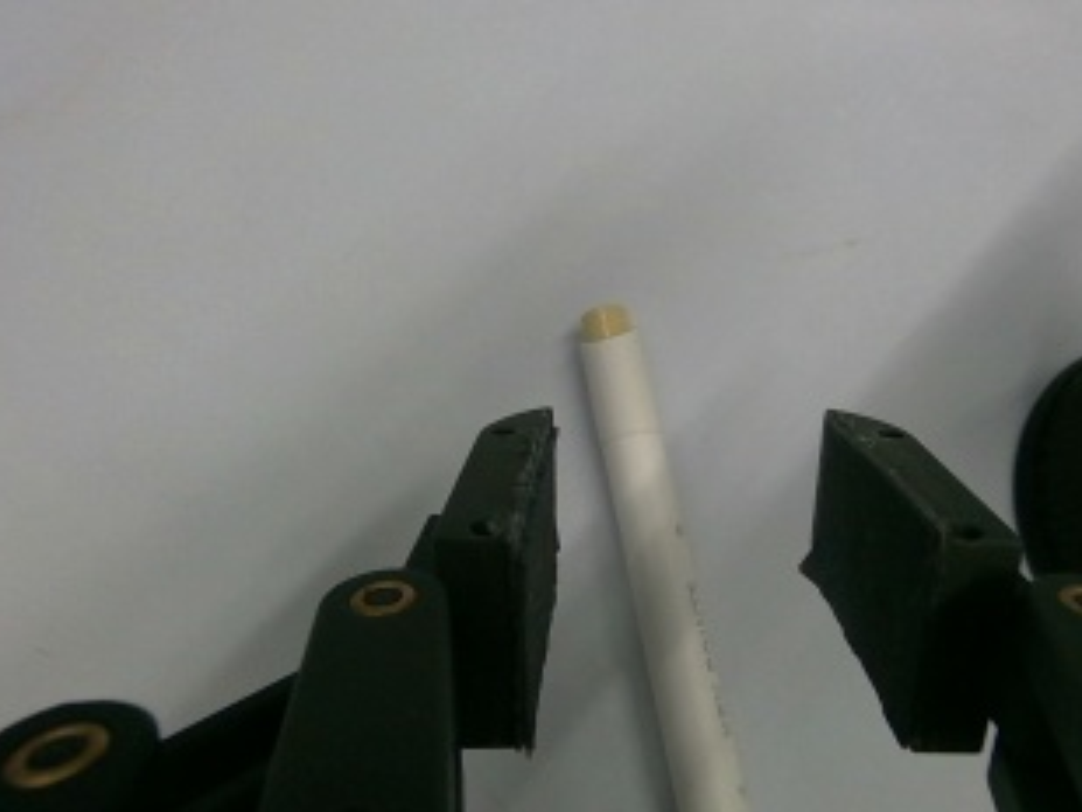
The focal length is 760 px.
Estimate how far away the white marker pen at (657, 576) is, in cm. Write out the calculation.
True size ≈ 1.2 cm
Endpoints: (629, 583), (691, 569)
Size in pixels = √((691 − 629)² + (583 − 569)²) = 64 px
Distance from the camera = focal length × true size ÷ size in pixels = 760 × 1.2 ÷ 64 = 14.2 cm
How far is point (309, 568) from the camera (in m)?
0.149
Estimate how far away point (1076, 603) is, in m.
0.068
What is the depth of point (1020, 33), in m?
0.207
